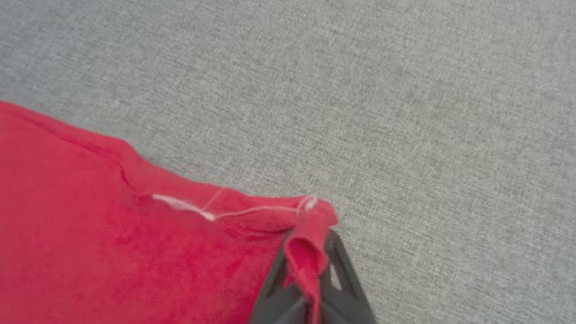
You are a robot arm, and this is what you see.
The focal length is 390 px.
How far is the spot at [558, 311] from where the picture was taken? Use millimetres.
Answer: 134 millimetres
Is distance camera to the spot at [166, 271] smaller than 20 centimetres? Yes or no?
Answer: yes
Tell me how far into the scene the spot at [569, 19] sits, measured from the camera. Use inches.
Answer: 8 inches
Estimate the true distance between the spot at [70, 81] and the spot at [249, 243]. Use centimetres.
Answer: 11 centimetres
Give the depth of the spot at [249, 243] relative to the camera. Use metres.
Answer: 0.14 metres
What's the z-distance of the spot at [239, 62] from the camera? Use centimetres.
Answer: 18 centimetres
